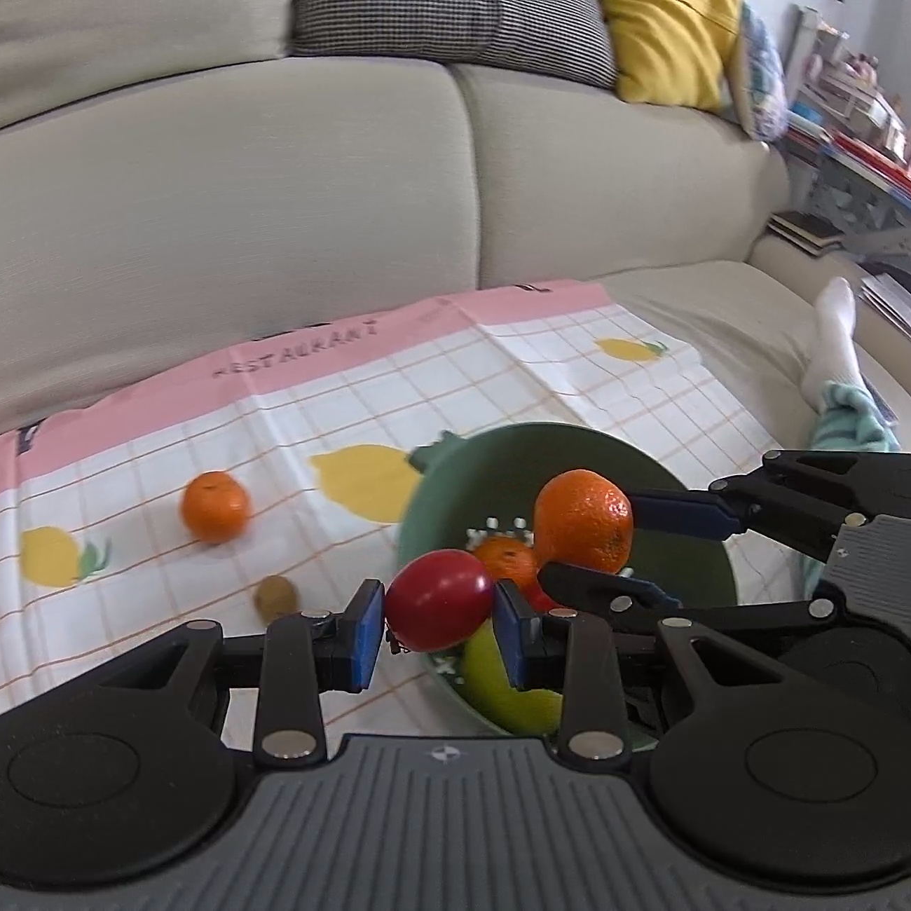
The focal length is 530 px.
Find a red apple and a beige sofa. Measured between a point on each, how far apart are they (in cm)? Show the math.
Red apple: at (439, 600), depth ≈ 13.8 cm
Beige sofa: at (232, 211), depth ≈ 43.2 cm
Difference in the image plane ≈ 34.9 cm
Depth difference = 43.2 - 13.8 = 29.4 cm
Total distance = √(difference in the image plane² + depth difference²) = √(34.9² + 29.4²) = 45.6 cm
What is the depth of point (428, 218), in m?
0.55
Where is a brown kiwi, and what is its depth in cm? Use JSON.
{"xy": [276, 595], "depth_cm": 28.3}
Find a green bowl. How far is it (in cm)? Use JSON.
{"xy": [658, 476], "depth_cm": 31.1}
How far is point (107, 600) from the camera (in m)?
0.28
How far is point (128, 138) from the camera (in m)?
0.35
